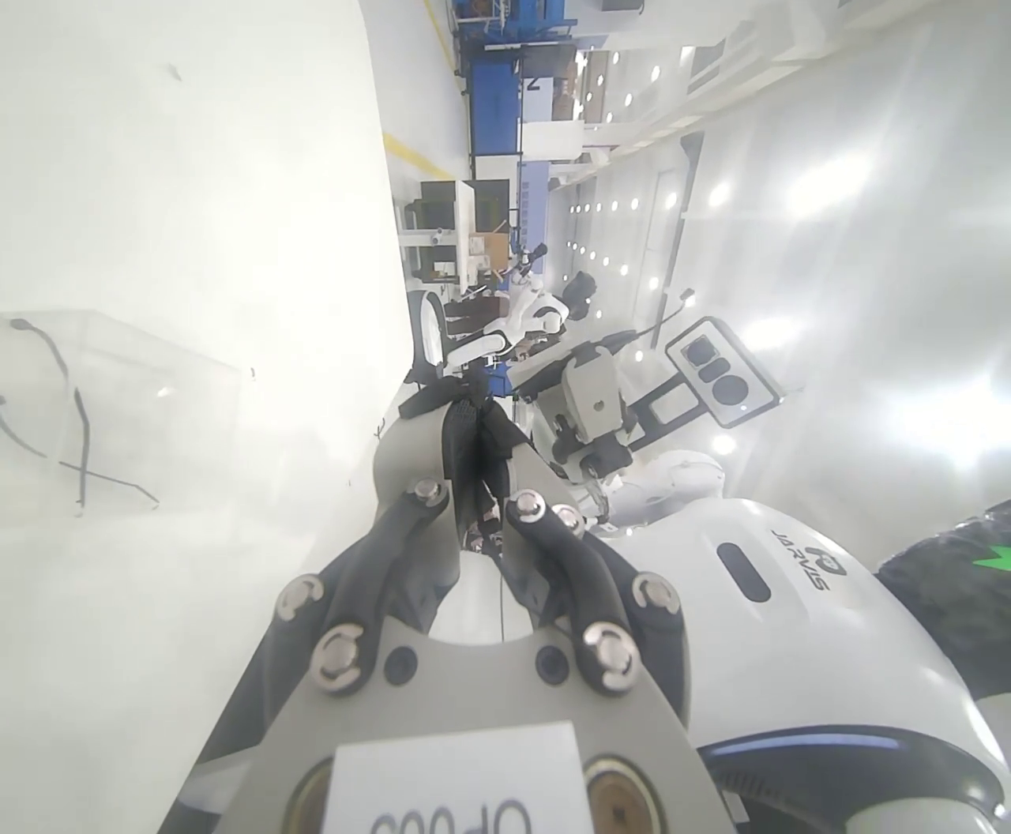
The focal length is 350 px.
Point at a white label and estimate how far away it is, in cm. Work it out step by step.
Location: (517, 780)
Edge pixels: (332, 778), (583, 778)
Size in the image = 583 - 332 = 251 px
True size ~ 3.3 cm
Distance from the camera = focal length * true size / size in the image = 350 * 3.3 / 251 = 4.6 cm
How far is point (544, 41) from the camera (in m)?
4.261
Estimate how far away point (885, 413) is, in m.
2.932
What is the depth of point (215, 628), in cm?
27.1
